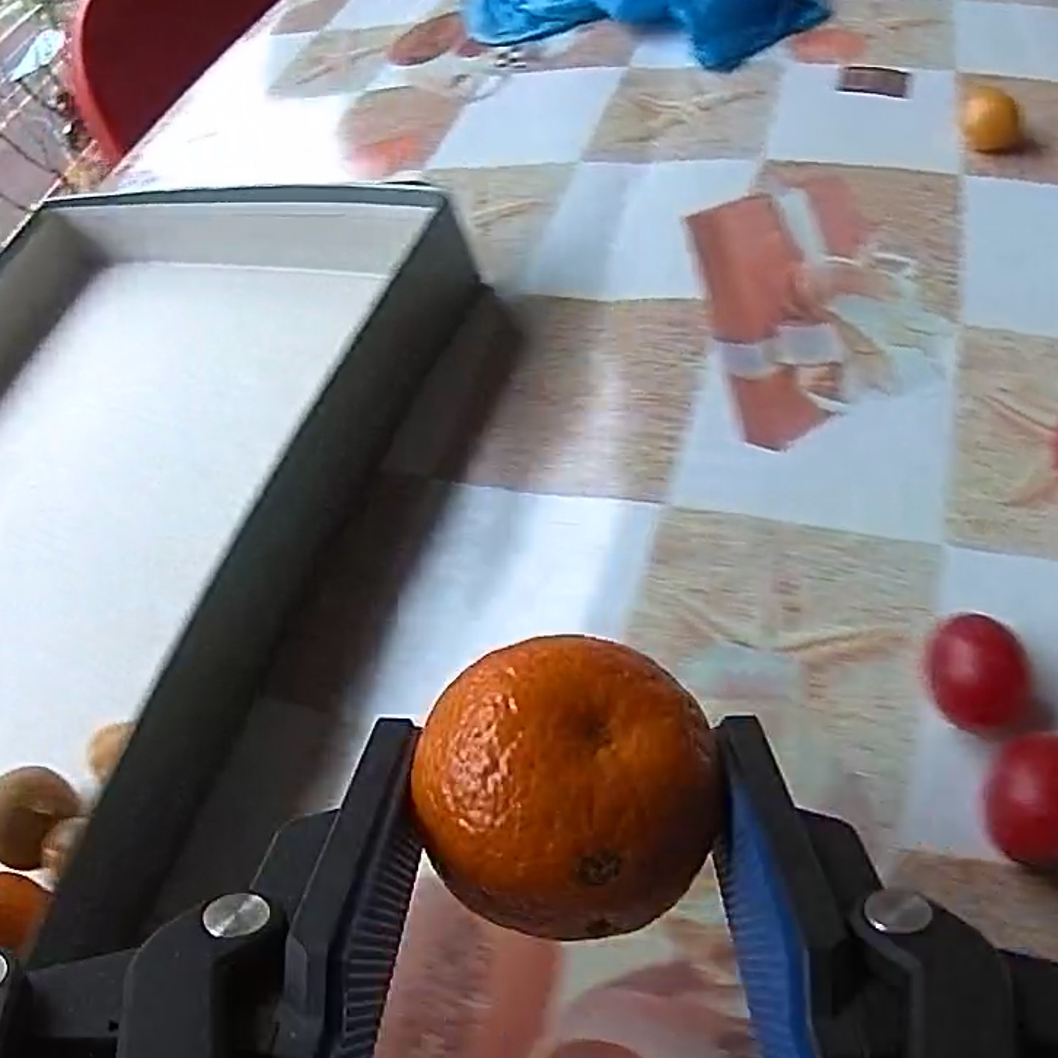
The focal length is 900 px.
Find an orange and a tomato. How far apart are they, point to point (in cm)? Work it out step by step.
Orange: at (564, 777), depth ≈ 9.8 cm
Tomato: at (977, 672), depth ≈ 14.7 cm
Offset in the image plane ≈ 7.4 cm
Depth offset = 14.7 - 9.8 = 4.9 cm
Straight-line distance = sqrt(offset in the image plane^2 + depth offset^2) = sqrt(7.4^2 + 4.9^2) = 8.9 cm
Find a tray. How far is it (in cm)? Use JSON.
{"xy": [77, 528], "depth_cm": 24.8}
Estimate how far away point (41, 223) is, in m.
0.314
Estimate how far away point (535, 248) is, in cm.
26.7
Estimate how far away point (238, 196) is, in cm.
27.3
